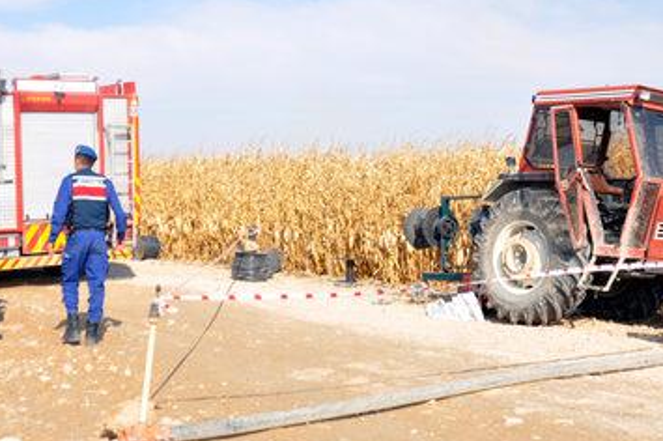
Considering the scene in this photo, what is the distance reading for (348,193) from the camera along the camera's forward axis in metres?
14.4

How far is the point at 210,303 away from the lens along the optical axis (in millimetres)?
11234

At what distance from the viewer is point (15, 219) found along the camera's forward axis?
12268 millimetres

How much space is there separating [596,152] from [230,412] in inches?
203

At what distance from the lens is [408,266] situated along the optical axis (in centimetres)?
1338

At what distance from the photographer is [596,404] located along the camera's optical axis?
6.18 meters

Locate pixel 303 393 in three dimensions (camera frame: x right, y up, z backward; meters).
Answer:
(-0.20, -1.25, -6.56)

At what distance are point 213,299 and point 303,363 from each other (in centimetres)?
413

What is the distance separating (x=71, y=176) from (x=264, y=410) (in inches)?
139

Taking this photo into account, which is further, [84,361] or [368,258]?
[368,258]

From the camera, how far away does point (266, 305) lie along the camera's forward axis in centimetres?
1128

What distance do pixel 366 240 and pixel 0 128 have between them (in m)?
5.42

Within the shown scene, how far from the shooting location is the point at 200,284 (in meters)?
13.4

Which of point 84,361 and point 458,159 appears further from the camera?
point 458,159

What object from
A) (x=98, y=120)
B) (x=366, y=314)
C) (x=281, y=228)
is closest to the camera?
(x=366, y=314)

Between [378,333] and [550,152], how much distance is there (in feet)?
8.83

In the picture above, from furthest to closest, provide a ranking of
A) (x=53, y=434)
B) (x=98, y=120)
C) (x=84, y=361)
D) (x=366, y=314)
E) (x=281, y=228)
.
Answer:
(x=281, y=228) → (x=98, y=120) → (x=366, y=314) → (x=84, y=361) → (x=53, y=434)

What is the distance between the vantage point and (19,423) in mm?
5958

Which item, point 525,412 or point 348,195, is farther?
point 348,195

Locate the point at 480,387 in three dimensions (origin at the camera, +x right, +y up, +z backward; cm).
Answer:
(107, -119, -644)

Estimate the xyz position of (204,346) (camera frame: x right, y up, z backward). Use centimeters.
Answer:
(-117, -116, -838)

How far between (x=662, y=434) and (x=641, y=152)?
162 inches

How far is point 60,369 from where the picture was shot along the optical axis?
744 cm
